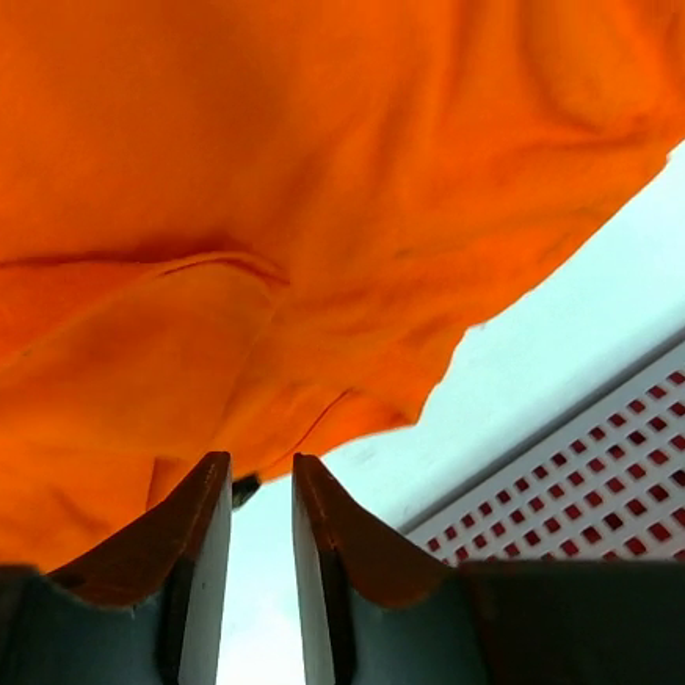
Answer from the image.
Can you see if the white lattice basket near 656,469 is left of the fingertips?

No.

28 millimeters forward along the gripper axis — would that still leave it short of the white lattice basket near 656,469?

Yes.

